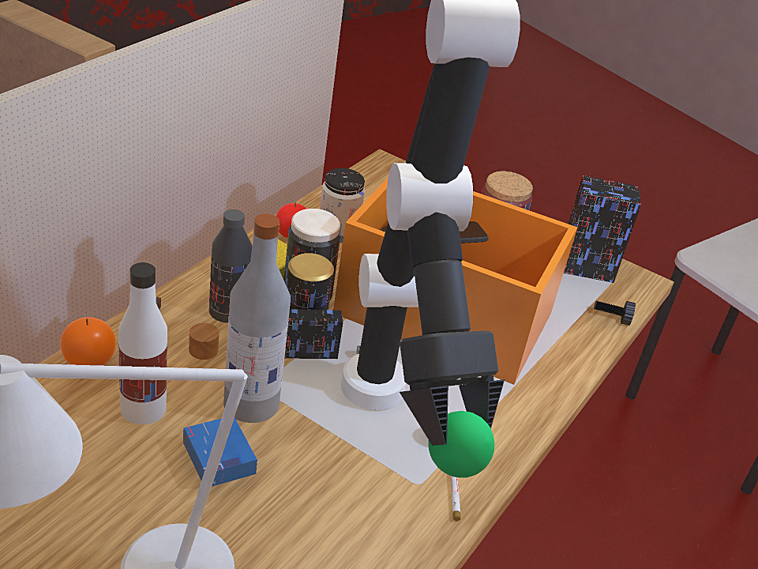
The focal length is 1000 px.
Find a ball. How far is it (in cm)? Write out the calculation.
Position in the image: (464, 446)
Opposite edges: (444, 473), (482, 418)
Size in pixels = √((482 − 444)² + (473 − 418)²) = 67 px
Actual size ≈ 6.6 cm
Depth = focal length × actual size ÷ size in pixels = 1000 × 6.6 ÷ 67 = 98.5 cm
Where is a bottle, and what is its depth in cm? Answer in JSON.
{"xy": [227, 262], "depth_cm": 143.5}
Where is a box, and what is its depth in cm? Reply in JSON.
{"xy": [233, 456], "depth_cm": 125.4}
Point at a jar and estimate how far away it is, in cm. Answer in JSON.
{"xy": [343, 194], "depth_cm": 164.8}
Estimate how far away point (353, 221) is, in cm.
145.7
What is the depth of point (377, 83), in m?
3.99
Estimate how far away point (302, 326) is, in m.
1.42
